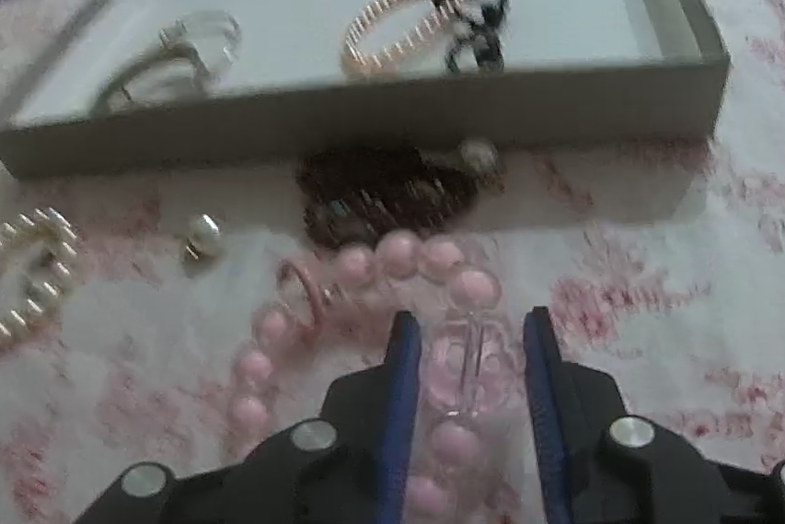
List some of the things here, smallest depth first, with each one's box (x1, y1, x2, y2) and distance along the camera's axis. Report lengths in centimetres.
pink pearl bracelet: [230, 231, 522, 518], 12.9 cm
pearl earring: [184, 213, 225, 263], 17.1 cm
dark brown hair tie: [296, 140, 499, 250], 17.8 cm
silver bangle: [90, 12, 241, 116], 24.3 cm

